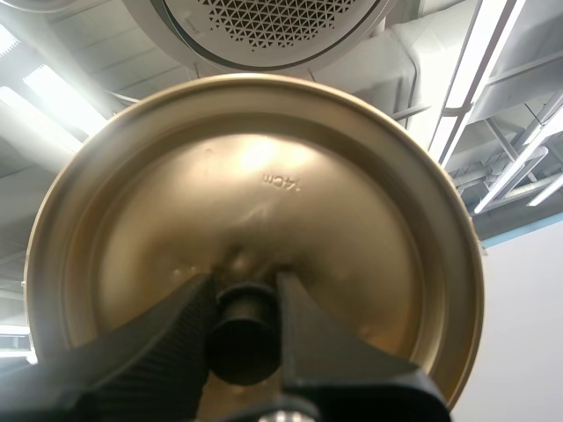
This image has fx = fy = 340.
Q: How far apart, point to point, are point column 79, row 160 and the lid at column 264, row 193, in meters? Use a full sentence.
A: Going straight from point column 79, row 160 to the lid at column 264, row 193 covers 0.07 m.
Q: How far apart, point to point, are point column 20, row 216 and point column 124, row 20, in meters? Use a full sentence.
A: Going straight from point column 20, row 216 to point column 124, row 20 covers 1.58 m.
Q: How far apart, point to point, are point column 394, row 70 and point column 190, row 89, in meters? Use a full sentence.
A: Going straight from point column 394, row 70 to point column 190, row 89 covers 1.98 m.
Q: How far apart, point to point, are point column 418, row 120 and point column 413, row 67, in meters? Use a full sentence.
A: Going straight from point column 418, row 120 to point column 413, row 67 covers 0.34 m.
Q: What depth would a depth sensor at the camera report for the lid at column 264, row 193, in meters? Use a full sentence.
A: The z-distance from the camera to the lid at column 264, row 193 is 0.14 m.
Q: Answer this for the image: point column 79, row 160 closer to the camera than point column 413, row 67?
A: yes
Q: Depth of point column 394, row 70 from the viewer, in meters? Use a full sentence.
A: The distance from the camera to point column 394, row 70 is 1.87 m.
